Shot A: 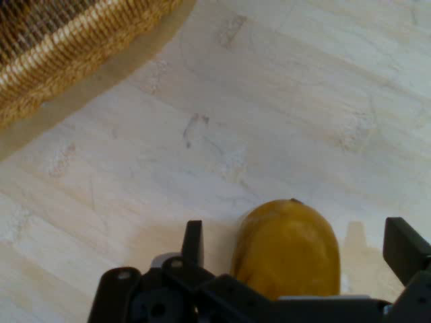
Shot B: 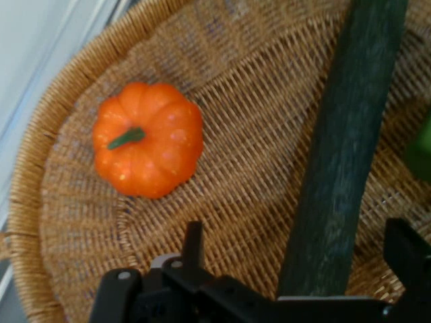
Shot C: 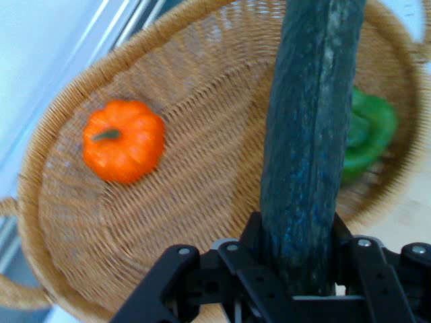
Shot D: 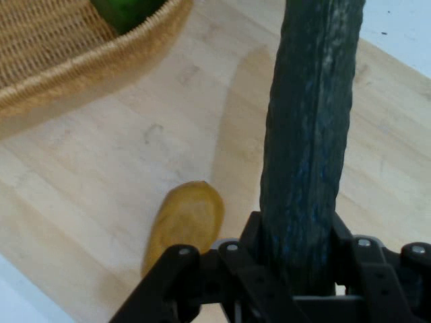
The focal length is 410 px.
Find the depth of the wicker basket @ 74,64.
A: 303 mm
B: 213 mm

A

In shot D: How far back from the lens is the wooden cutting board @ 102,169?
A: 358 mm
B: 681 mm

A

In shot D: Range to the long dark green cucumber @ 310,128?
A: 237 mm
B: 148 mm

B

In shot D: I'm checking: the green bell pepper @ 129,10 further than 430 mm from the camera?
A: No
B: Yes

A

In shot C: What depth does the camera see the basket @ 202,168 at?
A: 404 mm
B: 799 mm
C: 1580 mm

A

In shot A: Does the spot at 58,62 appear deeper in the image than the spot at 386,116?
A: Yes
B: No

B

